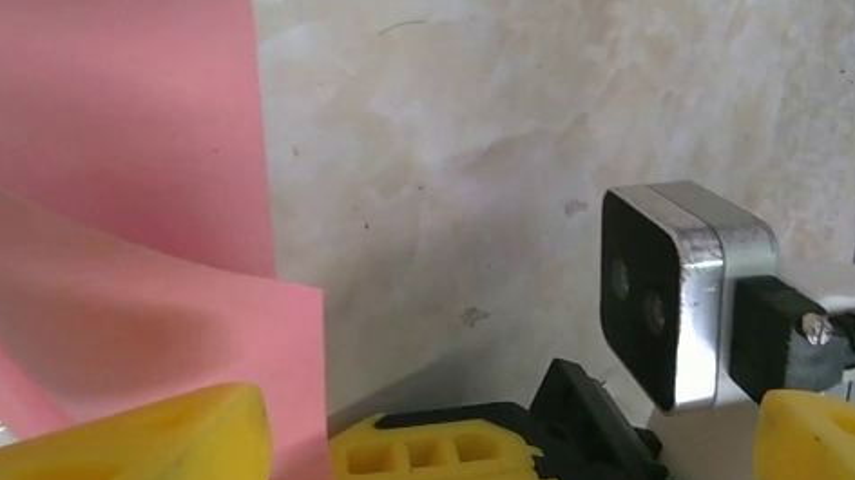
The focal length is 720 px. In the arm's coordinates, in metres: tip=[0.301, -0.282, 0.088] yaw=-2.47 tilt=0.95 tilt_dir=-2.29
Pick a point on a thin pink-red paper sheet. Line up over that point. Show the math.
Thin pink-red paper sheet: at (55, 305)
Where the gripper would land: (206, 271)
Offset right in the image ≈ -0.026 m
Offset up in the image ≈ 0.004 m
Image right, in the arm's axes = (cos(yaw), sin(yaw)) = (cos(-2.47), sin(-2.47)) = (-0.783, -0.622)
Image up, in the arm's axes = (-sin(yaw), cos(yaw)) = (0.622, -0.783)
Move = offset right * image right + offset up * image up = -0.026 * (-0.783, -0.622) + 0.004 * (0.622, -0.783) = (0.023, 0.013) m
Target = tip + move = (0.301, -0.282) + (0.023, 0.013) = (0.324, -0.269) m
Distance to move = sqrt(0.023^2 + 0.013^2) = 0.026 m
Lined up before moving (within 0.02 m)? 0.026 >= 0.02, so no
